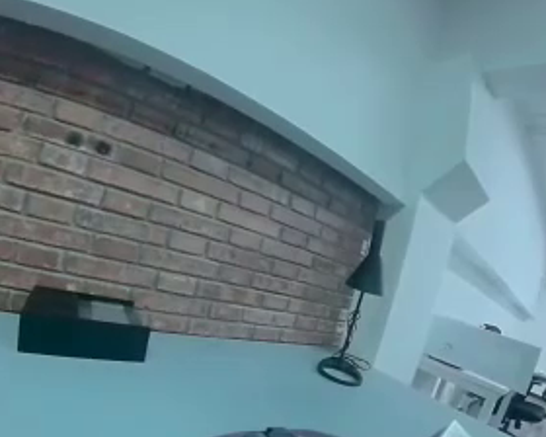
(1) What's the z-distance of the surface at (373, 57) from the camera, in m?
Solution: 1.045
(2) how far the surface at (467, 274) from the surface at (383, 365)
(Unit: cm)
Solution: 138.0
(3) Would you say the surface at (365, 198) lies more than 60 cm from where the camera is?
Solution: Yep.
